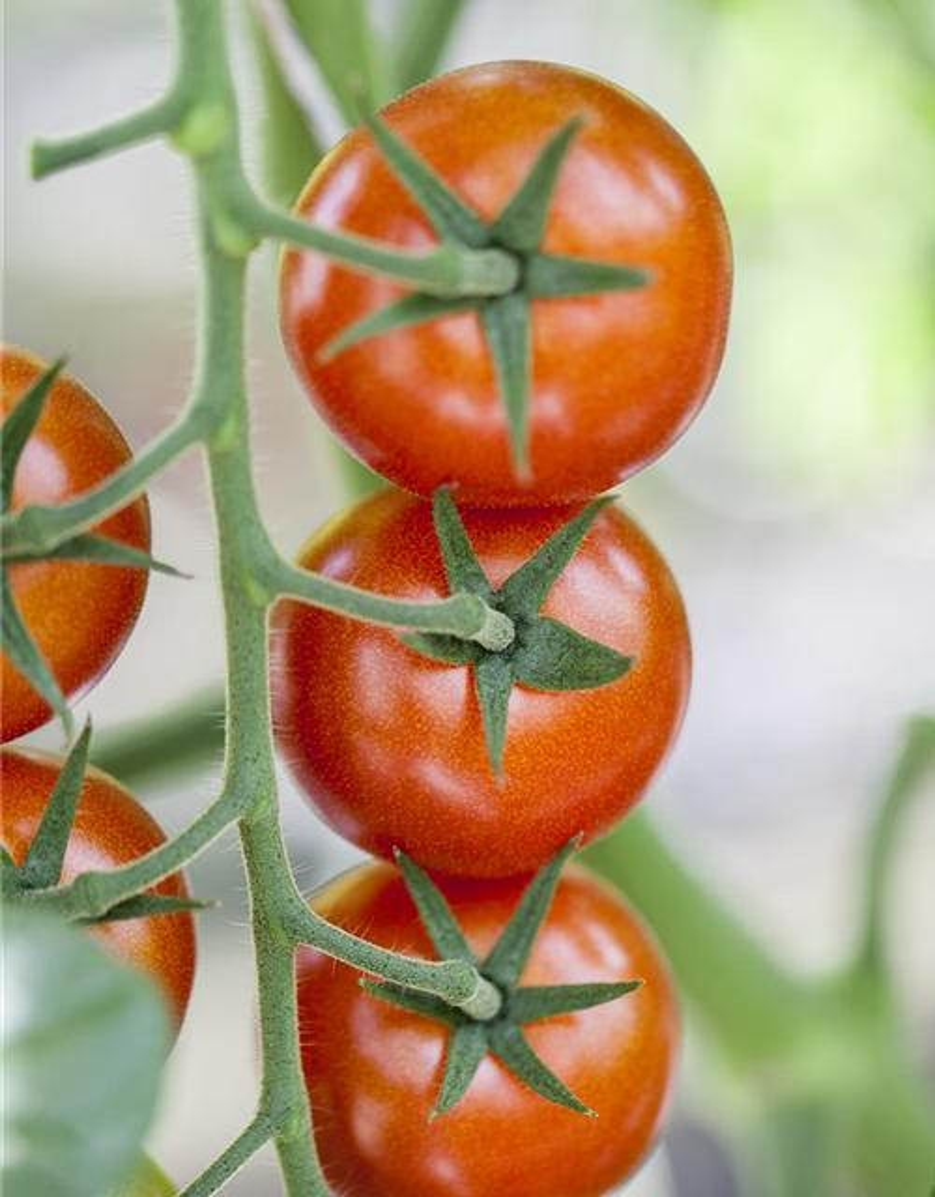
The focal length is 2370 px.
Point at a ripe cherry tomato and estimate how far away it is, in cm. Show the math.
Pixel: (576, 339)
Opposite edges: (359, 455), (674, 129)
Size in the image = √((674 - 359)² + (455 - 129)²) = 453 px
Real size ≈ 3.6 cm
Depth = focal length · real size / size in the image = 2370 · 3.6 / 453 = 18.8 cm
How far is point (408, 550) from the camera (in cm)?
20.5
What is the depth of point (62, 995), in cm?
15.6
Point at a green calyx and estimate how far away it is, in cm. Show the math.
Pixel: (494, 292)
Opposite edges: (374, 116), (528, 472)
Size in the image = √((528 - 374)² + (472 - 116)²) = 388 px
Real size ≈ 2.8 cm
Depth = focal length · real size / size in the image = 2370 · 2.8 / 388 = 17.1 cm
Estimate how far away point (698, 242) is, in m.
0.189
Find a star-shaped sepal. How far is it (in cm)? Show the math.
Pixel: (533, 631)
Opposite edges: (444, 489), (500, 773)
Size in the image = √((500 - 444)² + (773 - 489)²) = 289 px
Real size ≈ 2.4 cm
Depth = focal length · real size / size in the image = 2370 · 2.4 / 289 = 19.7 cm
